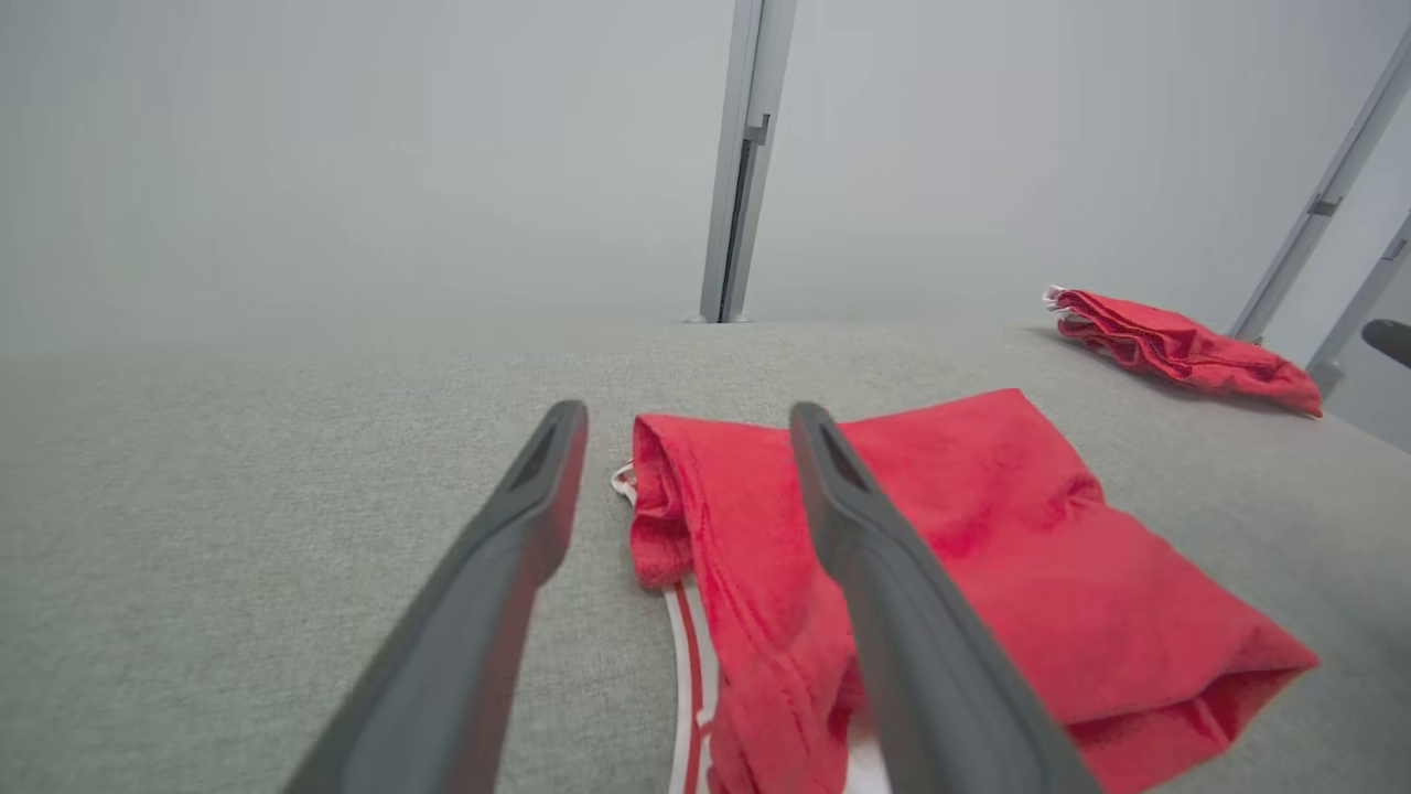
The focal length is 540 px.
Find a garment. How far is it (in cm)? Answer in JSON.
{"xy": [993, 553], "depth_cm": 19.6}
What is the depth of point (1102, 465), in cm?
31.2
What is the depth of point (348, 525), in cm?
22.3
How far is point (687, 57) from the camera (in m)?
0.60
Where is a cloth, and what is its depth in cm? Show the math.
Position in the image: (1180, 347)
Edges: (1172, 384), (1195, 320)
Size in pixels = √((1195 − 1172)² + (384 − 320)²) = 68 px
True size ≈ 5.2 cm
Depth = focal length × true size ÷ size in pixels = 540 × 5.2 ÷ 68 = 41.3 cm
